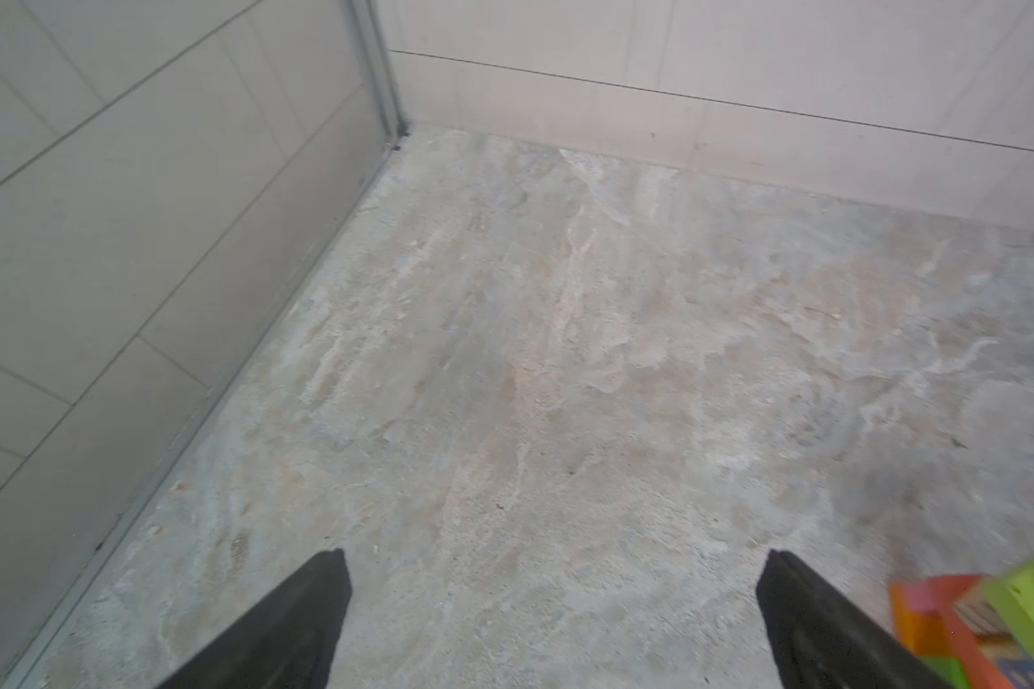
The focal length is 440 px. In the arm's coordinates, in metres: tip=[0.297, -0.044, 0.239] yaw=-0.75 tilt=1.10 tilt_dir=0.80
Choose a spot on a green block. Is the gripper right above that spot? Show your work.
Green block: pixel (1017, 595)
Spot straight below the gripper: (539, 637)
Gap right in the image ≈ 0.214 m
Gap up in the image ≈ 0.008 m
Image right, in the arm's axes = (cos(yaw), sin(yaw)) = (cos(-0.75), sin(-0.75)) = (0.732, -0.682)
Image up, in the arm's axes = (-sin(yaw), cos(yaw)) = (0.682, 0.732)
Move = gap right · image right + gap up · image up = 0.214 · (0.732, -0.682) + 0.008 · (0.682, 0.732) = (0.162, -0.140) m
New position = tip + move = (0.297, -0.044) + (0.162, -0.140) = (0.459, -0.184) m
Distance to move = √(0.162² + (-0.140)²) = 0.214 m
Lined up (within 0.02 m)? 0.214 ≥ 0.02, so no
